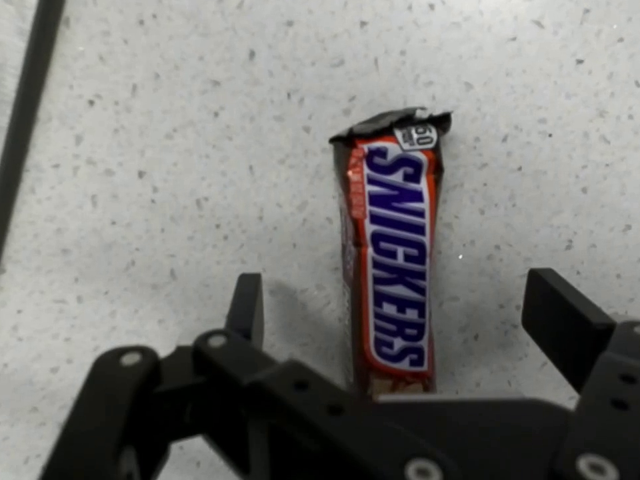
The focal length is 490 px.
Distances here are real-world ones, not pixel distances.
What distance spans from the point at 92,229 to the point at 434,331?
0.130m

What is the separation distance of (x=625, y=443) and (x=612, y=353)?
30mm

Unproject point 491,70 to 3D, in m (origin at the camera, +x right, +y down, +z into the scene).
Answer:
(0.055, -0.054, 0.158)

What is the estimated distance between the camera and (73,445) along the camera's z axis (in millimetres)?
80

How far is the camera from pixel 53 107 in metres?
0.155

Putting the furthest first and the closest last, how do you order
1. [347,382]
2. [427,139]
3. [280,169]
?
[347,382] > [280,169] > [427,139]

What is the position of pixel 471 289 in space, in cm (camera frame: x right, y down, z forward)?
(5.5, 1.8, 18.1)

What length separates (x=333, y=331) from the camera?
0.603ft

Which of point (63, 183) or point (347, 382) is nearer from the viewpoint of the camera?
point (63, 183)

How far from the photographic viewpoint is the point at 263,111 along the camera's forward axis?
15.8 centimetres

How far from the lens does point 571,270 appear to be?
0.180 meters

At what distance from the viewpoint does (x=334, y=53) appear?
15.4 cm

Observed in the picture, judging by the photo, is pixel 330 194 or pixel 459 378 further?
pixel 459 378

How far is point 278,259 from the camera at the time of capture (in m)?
0.174

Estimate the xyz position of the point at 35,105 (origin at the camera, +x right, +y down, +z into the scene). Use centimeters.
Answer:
(-9.2, -4.4, 15.4)

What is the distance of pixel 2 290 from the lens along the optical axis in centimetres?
17.3

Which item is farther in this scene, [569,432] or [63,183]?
[63,183]

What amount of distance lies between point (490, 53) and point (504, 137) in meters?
0.027

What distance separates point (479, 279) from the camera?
7.08 inches

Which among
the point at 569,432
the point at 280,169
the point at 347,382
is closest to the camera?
the point at 569,432

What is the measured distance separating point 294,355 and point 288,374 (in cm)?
9.5

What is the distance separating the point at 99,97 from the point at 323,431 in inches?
5.13

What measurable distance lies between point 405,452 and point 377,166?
8.8 cm
